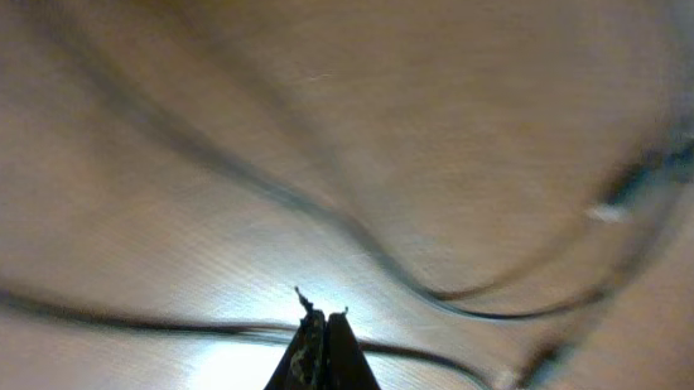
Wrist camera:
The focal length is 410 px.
The camera's distance to point (538,304) comes out to 23 cm.
The direct distance between point (593,155) and point (143,133) works out to 19 cm.
Point (41,157) and point (538,304) are 23 cm apart.
Judging by eye, point (496,372) is 24 cm from the camera.
Point (496,372) and point (401,39) sit about 20 cm from each other.
The depth of point (401,39) is 14 cm.
From where the picture was taken, point (329,72) is about 13 cm away.
